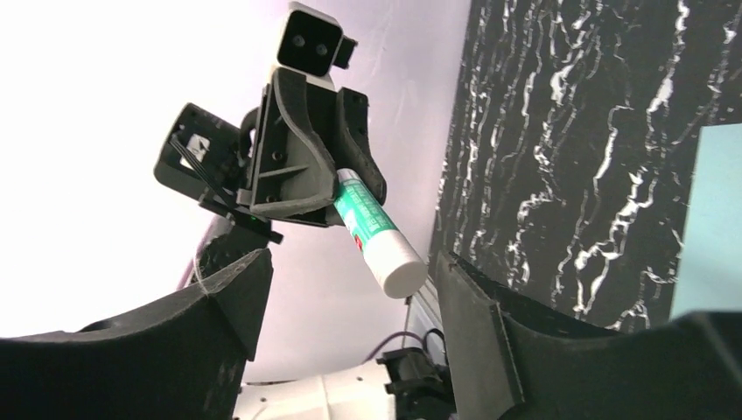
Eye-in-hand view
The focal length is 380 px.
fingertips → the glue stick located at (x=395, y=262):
18 mm
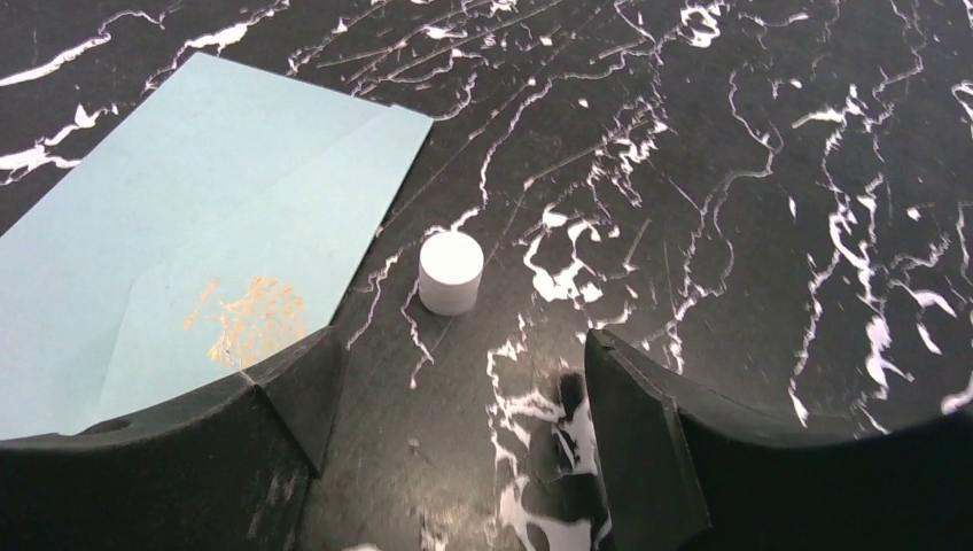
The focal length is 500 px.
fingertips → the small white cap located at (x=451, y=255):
26 mm
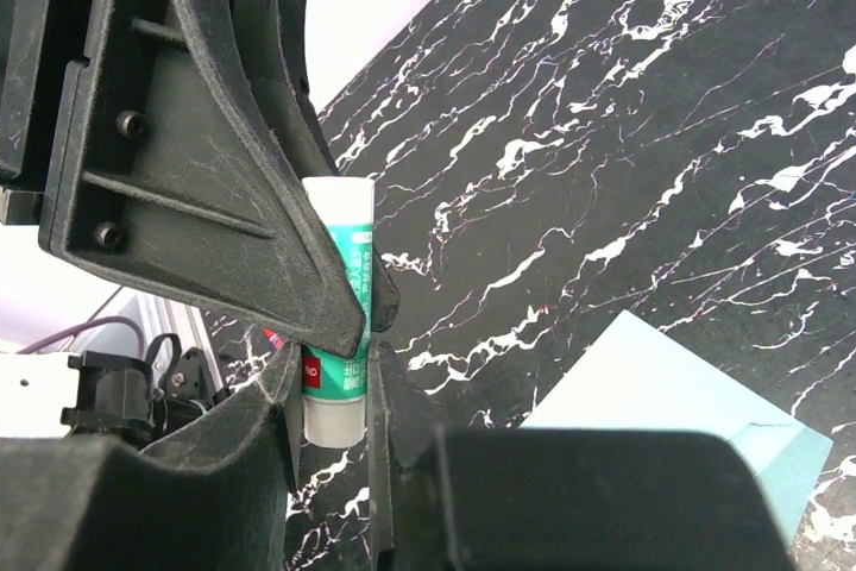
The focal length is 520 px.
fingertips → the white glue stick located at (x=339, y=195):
46 mm
